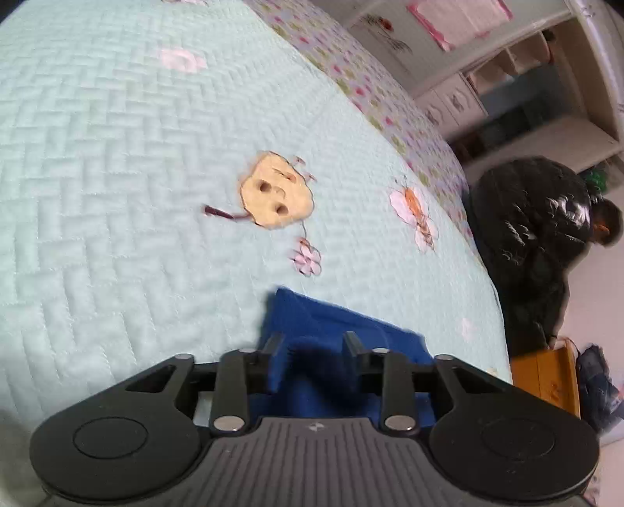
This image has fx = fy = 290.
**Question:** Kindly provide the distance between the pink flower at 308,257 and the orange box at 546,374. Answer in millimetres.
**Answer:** ~1305 mm

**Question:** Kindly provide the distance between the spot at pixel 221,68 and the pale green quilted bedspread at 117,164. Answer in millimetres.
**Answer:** ~204 mm

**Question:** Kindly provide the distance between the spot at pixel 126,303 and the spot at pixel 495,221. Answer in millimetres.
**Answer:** ~922 mm

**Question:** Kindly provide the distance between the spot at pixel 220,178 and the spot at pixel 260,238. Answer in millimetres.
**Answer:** ~60 mm

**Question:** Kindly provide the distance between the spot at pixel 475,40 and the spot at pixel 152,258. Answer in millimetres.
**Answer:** ~2357 mm

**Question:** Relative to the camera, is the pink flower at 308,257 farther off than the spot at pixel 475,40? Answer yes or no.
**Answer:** no

